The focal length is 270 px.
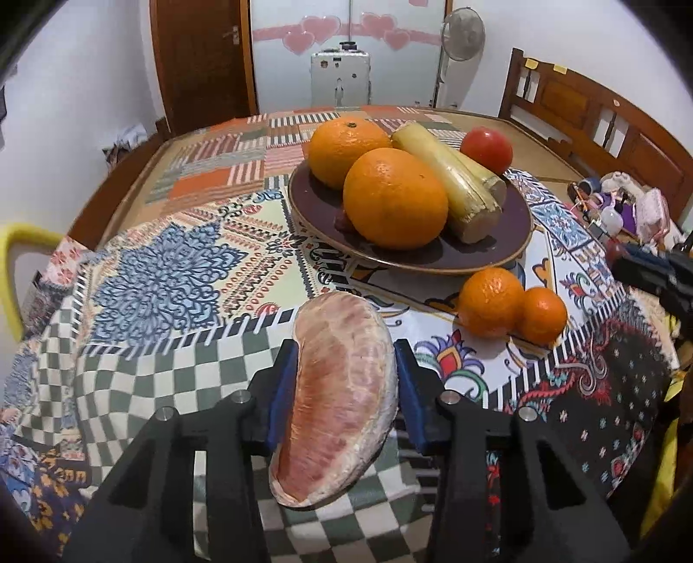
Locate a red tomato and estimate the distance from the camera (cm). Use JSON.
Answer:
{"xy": [486, 149], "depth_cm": 18.5}

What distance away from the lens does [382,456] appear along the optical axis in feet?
0.311

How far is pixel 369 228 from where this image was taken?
13.6 centimetres

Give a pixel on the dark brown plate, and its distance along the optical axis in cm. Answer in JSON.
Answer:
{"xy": [515, 234], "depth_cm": 16.0}

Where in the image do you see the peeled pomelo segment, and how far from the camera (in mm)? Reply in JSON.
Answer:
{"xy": [340, 407], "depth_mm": 88}

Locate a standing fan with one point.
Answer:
(463, 32)

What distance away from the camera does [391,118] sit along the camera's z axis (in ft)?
3.095

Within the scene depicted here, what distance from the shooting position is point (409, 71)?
1571mm

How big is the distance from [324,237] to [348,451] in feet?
0.360

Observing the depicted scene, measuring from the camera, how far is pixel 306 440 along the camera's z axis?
0.083m

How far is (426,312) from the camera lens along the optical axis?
5.71 inches

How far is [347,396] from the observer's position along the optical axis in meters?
0.090

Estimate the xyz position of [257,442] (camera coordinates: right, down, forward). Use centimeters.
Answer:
(-2.5, 4.6, 6.2)

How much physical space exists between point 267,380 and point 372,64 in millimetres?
2176

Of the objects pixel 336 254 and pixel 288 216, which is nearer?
pixel 336 254

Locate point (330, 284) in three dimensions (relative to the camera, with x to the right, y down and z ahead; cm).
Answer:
(-1.0, 0.3, 15.9)

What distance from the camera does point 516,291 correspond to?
0.112m

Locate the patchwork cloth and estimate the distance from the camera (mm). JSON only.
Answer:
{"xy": [173, 277], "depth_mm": 163}

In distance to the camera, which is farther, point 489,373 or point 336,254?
point 336,254

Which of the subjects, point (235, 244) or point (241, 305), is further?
point (235, 244)

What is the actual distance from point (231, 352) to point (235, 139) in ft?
3.062

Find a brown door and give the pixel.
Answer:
[203,56]

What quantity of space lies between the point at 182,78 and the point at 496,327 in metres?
2.801
